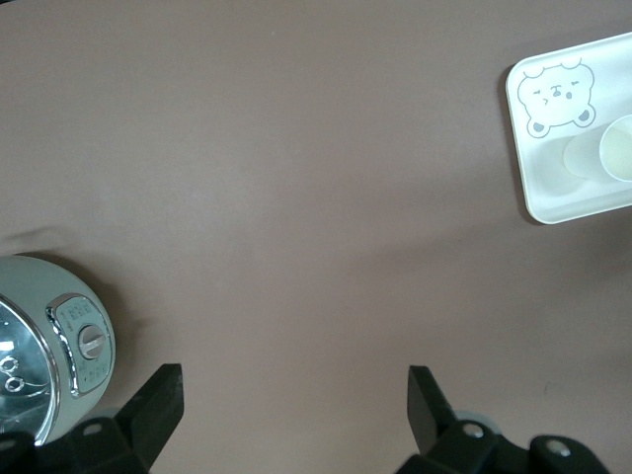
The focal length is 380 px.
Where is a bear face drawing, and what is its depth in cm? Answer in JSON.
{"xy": [554, 96], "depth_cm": 50.4}
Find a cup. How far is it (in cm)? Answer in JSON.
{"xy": [597, 155], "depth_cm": 43.6}
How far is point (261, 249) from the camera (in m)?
0.530
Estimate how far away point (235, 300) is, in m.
0.538
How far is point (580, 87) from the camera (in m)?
0.503
